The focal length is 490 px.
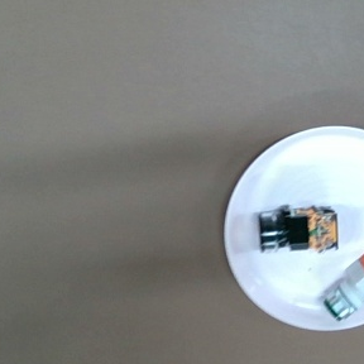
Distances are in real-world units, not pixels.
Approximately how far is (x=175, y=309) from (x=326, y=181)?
183mm

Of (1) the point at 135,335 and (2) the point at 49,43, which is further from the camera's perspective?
(1) the point at 135,335

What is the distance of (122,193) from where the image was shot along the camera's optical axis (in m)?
0.443

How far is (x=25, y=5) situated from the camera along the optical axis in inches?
16.68

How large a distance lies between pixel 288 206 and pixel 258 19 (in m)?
0.158

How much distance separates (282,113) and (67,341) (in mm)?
294

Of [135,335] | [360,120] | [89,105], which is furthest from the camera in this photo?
[135,335]

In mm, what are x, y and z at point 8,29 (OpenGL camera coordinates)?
(-139, 123, -429)

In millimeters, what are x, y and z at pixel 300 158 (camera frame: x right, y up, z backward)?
(101, 20, -412)

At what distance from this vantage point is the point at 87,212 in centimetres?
45.0

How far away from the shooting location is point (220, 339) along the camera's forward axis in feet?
1.502

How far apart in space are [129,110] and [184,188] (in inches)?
3.18

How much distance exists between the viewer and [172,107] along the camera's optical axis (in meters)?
0.424

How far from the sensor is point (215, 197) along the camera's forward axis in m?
0.434

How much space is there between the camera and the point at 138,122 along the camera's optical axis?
43.0 centimetres

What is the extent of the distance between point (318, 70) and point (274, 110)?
4.9cm

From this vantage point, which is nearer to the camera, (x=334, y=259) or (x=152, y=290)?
(x=334, y=259)

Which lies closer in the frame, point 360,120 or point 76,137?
point 360,120

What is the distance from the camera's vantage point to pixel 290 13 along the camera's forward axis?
0.397 meters

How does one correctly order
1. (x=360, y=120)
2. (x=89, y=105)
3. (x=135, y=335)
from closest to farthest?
(x=360, y=120), (x=89, y=105), (x=135, y=335)

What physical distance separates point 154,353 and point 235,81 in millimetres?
264

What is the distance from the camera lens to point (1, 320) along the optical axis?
1.575ft

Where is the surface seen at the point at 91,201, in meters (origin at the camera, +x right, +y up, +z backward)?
(-0.078, -0.018, -0.448)
